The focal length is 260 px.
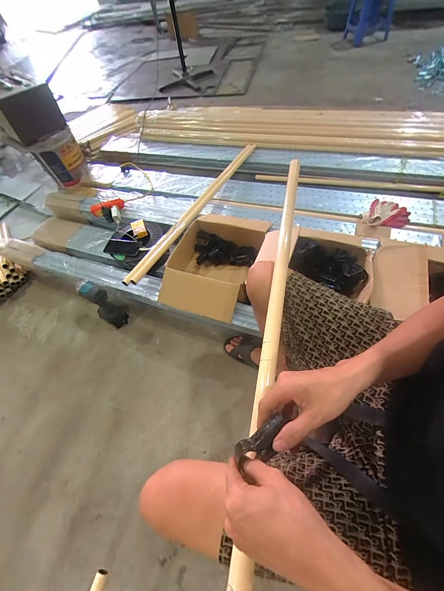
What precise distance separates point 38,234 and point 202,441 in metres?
1.233

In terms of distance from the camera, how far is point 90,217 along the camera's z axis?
4.216 ft

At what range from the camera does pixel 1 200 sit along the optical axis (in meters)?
1.669

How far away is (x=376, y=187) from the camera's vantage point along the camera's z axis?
130.3 cm

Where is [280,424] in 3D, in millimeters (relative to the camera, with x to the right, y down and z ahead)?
(73, 163, 327)

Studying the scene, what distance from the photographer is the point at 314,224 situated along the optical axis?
118.6cm

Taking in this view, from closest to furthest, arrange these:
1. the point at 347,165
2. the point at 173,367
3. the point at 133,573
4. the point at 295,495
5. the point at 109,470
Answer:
the point at 295,495, the point at 133,573, the point at 109,470, the point at 173,367, the point at 347,165

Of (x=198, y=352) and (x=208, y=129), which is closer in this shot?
(x=198, y=352)

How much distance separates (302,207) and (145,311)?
879 mm

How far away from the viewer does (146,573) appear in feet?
2.230

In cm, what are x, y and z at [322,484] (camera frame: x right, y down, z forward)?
(14.1, 26.5, 36.4)

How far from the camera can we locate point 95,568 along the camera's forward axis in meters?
0.685

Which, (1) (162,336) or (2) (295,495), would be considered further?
(1) (162,336)

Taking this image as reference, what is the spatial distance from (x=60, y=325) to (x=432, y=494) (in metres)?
1.263

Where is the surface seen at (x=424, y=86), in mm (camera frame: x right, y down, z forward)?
(1496, -1541, 1917)

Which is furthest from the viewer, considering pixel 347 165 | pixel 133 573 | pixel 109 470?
pixel 347 165

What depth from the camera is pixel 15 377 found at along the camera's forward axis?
3.460 feet

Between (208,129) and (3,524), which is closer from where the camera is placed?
(3,524)

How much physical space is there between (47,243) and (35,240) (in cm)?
5.4

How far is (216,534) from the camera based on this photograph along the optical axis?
33.3 centimetres

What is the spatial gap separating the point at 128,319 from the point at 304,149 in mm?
1364

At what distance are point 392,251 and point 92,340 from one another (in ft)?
3.850

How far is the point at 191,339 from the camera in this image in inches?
40.89
